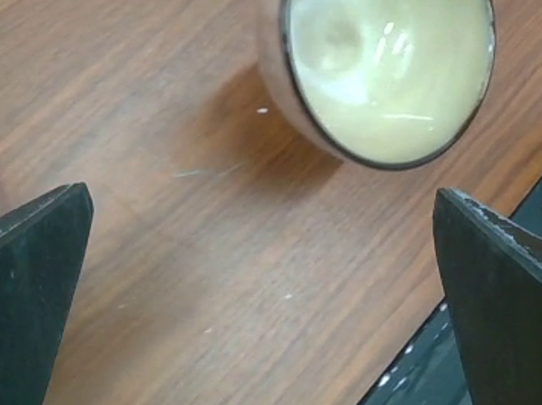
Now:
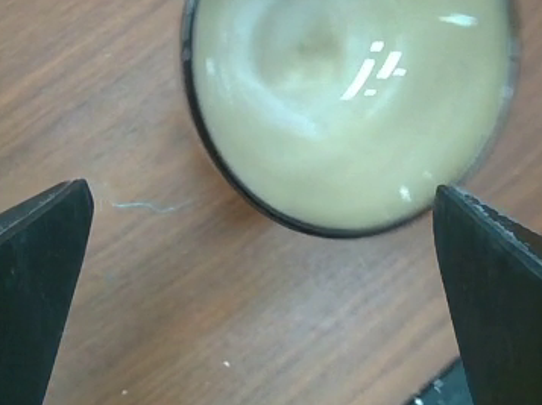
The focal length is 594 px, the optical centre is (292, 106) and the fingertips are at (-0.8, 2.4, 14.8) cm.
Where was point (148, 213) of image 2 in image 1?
[205, 178]
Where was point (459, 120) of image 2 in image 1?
[458, 76]
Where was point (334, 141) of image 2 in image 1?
[365, 104]
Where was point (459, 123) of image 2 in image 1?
[459, 78]
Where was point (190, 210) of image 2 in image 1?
[240, 172]
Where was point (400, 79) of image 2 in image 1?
[408, 51]
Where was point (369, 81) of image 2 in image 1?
[385, 56]
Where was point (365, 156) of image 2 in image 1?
[390, 112]
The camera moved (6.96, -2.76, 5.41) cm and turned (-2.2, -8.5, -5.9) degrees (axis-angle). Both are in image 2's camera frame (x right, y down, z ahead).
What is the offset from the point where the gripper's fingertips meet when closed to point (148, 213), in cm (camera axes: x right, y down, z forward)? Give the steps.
In image 1: (205, 178)
Lens distortion: small
With the camera's turn undone = (205, 178) rotated by (2.2, 8.5, 5.9) degrees = (288, 150)
Parallax in x = 288 - 148 = 140 px
Pixels from centre = 288 - 292 = -4 px
Depth = (focal length * move right - pixels from centre * move ahead) / parallax = (594 * 6.96 - (-4) * 5.41) / 140 = (4134.24 - (-21.64)) / 140 = 4155.88 / 140 = 29.7 cm
Right of the camera = (x - centre x) * depth / focal length = (148 - 292) * 29.7 / 594 = -7.2 cm
Down from the camera = (y - centre y) * depth / focal length = (213 - 106) * 29.7 / 594 = 5.4 cm
Offset = (right, down, depth) - fingertips = (-7.2, 5.4, 29.7) - (-0.8, 2.4, 14.8) = (-6.4, 3.0, 14.9) cm
Would the fingertips close on that exact spot? no
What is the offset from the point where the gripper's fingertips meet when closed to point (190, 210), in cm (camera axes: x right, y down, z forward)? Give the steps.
In image 1: (240, 172)
Lens distortion: small
With the camera's turn undone = (240, 172) rotated by (2.2, 8.5, 5.9) degrees = (323, 148)
Parallax in x = 323 - 190 = 133 px
Pixels from centre = 323 - 292 = 31 px
Depth = (focal length * move right - pixels from centre * move ahead) / parallax = (594 * 6.96 - 31 * 5.41) / 133 = (4134.24 - 167.71) / 133 = 3966.53 / 133 = 29.8 cm
Right of the camera = (x - centre x) * depth / focal length = (190 - 292) * 29.8 / 594 = -5.1 cm
Down from the camera = (y - centre y) * depth / focal length = (210 - 106) * 29.8 / 594 = 5.2 cm
Offset = (right, down, depth) - fingertips = (-5.1, 5.2, 29.8) - (-0.8, 2.4, 14.8) = (-4.3, 2.8, 15.0) cm
Would the fingertips close on that exact spot? no
